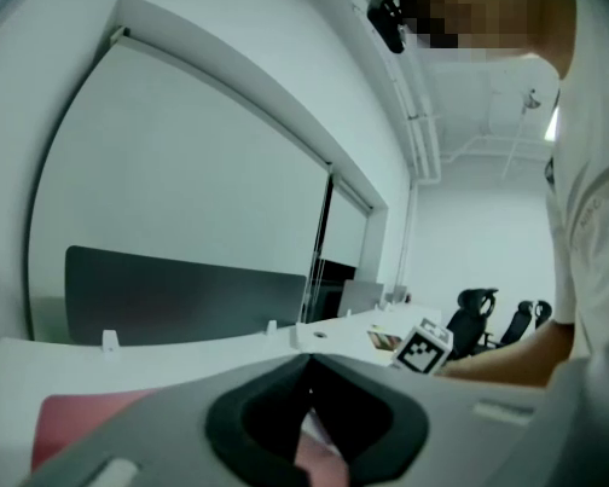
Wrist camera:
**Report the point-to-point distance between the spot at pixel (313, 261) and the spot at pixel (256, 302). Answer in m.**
A string stretched from the spot at pixel (313, 261) to the spot at pixel (256, 302) would measure 0.65 metres.

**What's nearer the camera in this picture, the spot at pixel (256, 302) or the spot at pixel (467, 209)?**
Comparing the spot at pixel (256, 302) and the spot at pixel (467, 209), the smaller distance from the camera belongs to the spot at pixel (256, 302).

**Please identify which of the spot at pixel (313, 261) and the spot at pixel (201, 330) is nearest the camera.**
When the spot at pixel (313, 261) and the spot at pixel (201, 330) are compared by distance to the camera, the closer is the spot at pixel (201, 330).

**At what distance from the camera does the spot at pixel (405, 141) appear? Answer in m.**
The distance from the camera to the spot at pixel (405, 141) is 2.24 metres.

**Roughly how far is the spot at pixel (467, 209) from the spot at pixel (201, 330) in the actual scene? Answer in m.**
The vector from the spot at pixel (467, 209) to the spot at pixel (201, 330) has a length of 3.57 metres.

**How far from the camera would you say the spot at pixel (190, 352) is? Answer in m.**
From the lens, the spot at pixel (190, 352) is about 0.42 metres away.

